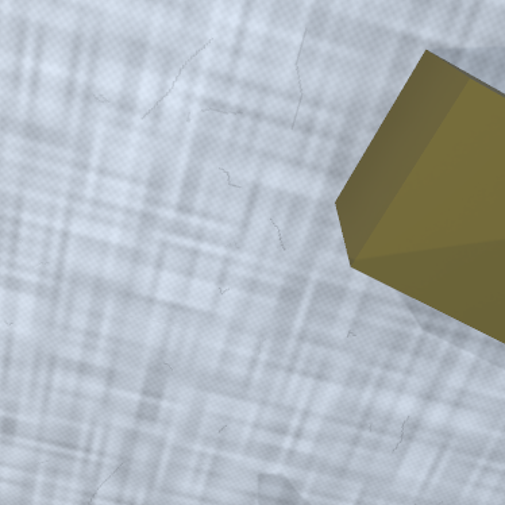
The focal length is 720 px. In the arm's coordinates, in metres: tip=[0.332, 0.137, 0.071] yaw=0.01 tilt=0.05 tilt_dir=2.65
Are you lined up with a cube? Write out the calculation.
Cube: at (481, 203)
Where the gripper would land: (256, 216)
Offset right in the picture ≈ 0.044 m
Offset up in the picture ≈ 0.017 m
Picture right, in the arm's axes = (cos(yaw), sin(yaw)) = (cos(0.01), sin(0.01)) = (1.000, 0.010)
Picture up, in the arm's axes = (-sin(yaw), cos(yaw)) = (-0.010, 1.000)
Move = offset right * picture right + offset up * picture up = 0.044 * (1.000, 0.010) + 0.017 * (-0.010, 1.000) = (0.044, 0.017) m
Goal = tip + move = (0.332, 0.137) + (0.044, 0.017) = (0.376, 0.154) m
Length of the move = sqrt(0.044^2 + 0.017^2) = 0.047 m
Lined up (within 0.02 m)? 0.047 >= 0.02, so no
